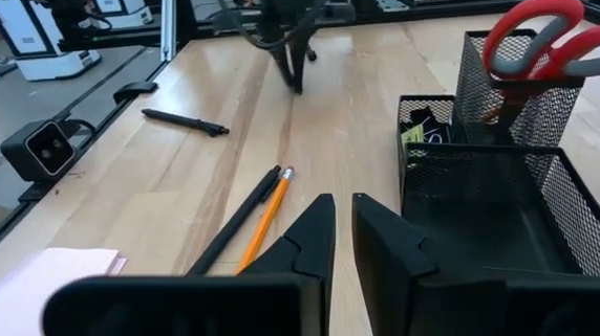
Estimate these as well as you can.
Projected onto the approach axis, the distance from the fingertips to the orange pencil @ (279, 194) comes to 0.157 m.
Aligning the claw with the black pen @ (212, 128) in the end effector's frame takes 0.118 m to the left and 0.056 m down.
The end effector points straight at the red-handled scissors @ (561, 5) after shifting 0.111 m to the right and 0.064 m up.
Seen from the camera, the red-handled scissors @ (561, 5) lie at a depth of 0.159 m.
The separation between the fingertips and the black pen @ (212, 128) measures 0.299 m.
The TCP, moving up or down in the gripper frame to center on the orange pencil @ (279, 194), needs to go 0.080 m down.
